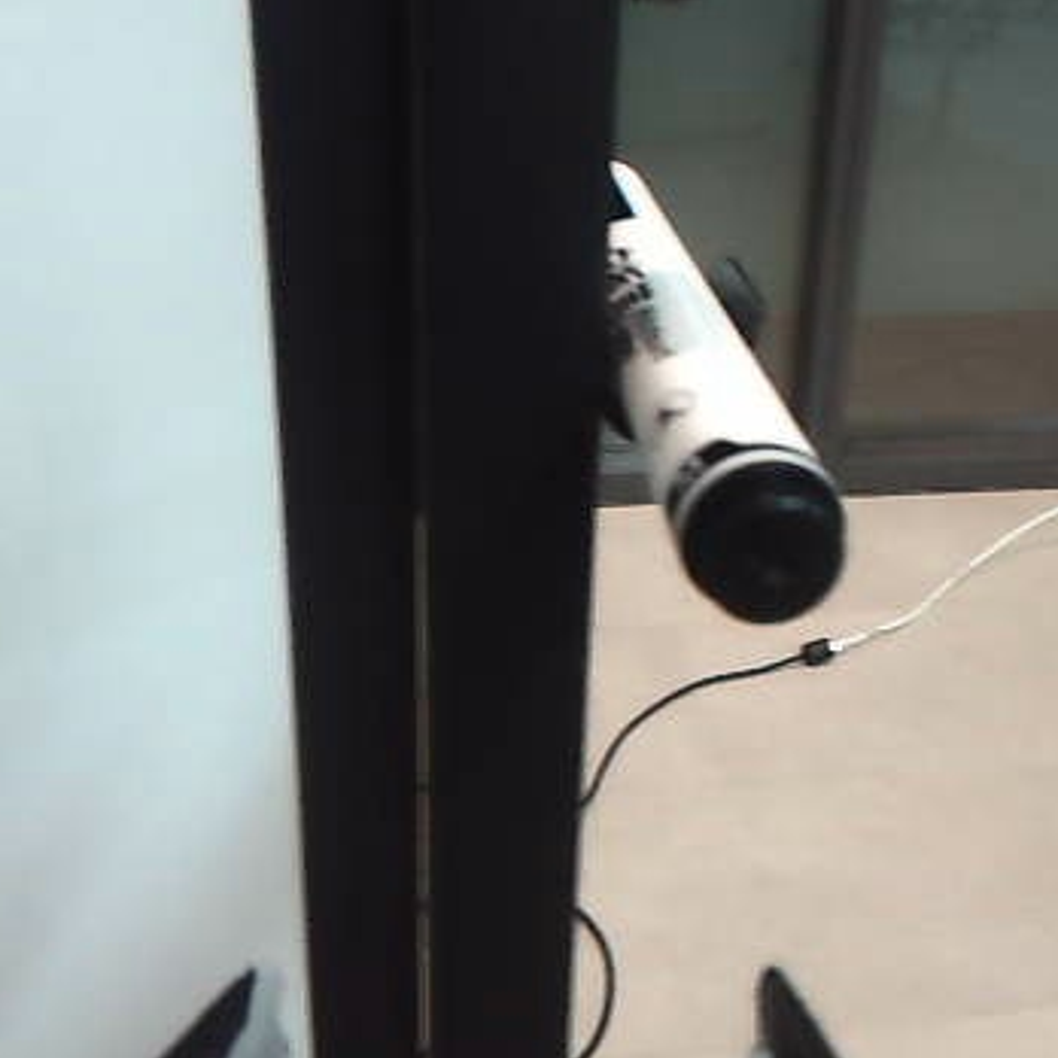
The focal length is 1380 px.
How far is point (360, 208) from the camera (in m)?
0.151
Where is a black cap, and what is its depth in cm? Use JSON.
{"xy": [761, 533], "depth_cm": 12.1}
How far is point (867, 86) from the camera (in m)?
1.687
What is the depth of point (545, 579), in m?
0.167
